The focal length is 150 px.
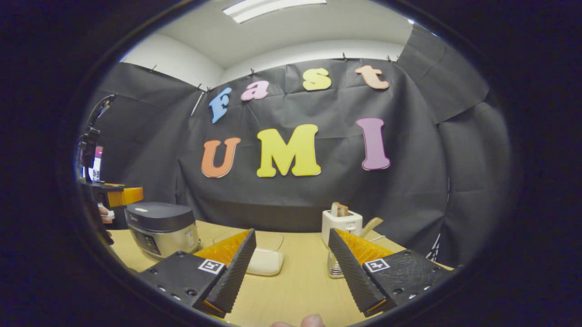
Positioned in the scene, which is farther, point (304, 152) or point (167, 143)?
point (167, 143)

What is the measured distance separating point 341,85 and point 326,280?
44.72 inches

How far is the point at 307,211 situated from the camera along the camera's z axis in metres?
0.75

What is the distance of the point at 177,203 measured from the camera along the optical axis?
1.00 meters

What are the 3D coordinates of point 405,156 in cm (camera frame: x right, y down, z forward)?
(61.0, -12.0, 60.0)

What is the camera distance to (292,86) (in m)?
0.87

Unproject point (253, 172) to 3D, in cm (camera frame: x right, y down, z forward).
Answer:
(-19.7, -3.3, 85.3)

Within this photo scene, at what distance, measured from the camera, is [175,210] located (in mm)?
386

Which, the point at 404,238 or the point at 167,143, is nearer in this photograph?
the point at 404,238

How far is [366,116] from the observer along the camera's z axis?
0.68 meters

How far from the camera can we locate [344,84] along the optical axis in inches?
29.85

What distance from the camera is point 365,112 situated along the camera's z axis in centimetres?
68.3

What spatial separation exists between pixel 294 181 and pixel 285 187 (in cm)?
5.9

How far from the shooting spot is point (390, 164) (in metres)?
0.63

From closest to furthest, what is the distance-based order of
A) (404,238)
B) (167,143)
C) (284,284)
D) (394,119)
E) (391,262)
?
(391,262) → (284,284) → (404,238) → (394,119) → (167,143)

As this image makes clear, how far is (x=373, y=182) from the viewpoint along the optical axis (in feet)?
2.16

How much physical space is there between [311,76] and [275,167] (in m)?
0.79

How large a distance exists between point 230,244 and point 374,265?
112 millimetres

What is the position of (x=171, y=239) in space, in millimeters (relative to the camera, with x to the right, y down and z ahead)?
(-324, 197, 282)

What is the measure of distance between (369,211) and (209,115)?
55.57 inches

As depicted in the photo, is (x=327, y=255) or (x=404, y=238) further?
(x=404, y=238)

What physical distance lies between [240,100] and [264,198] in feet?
2.81

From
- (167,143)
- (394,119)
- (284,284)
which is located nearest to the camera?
(284,284)
